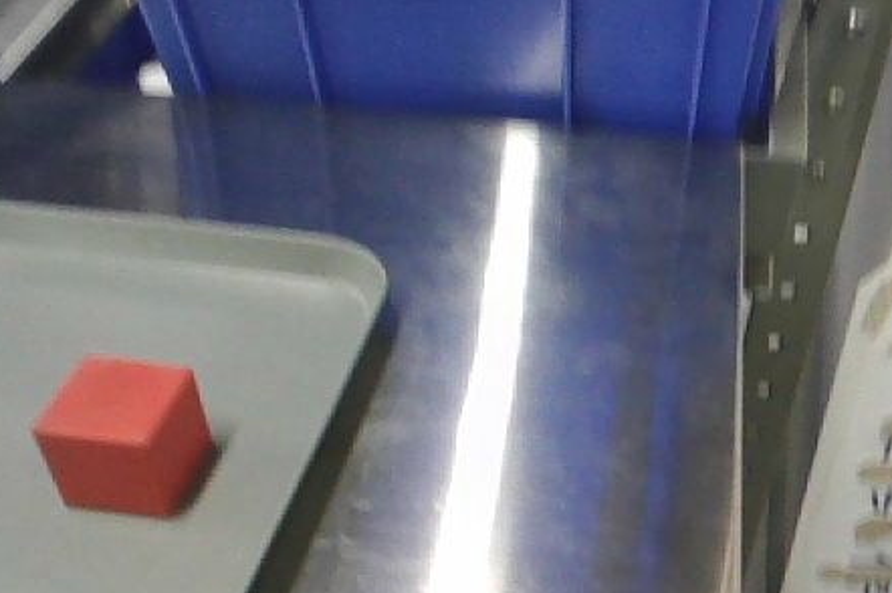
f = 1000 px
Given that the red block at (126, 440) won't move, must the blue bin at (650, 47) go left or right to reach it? left
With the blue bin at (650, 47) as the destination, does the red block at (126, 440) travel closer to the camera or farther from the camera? farther
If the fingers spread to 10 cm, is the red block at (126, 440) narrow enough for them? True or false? True.
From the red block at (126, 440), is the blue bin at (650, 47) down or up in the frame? up
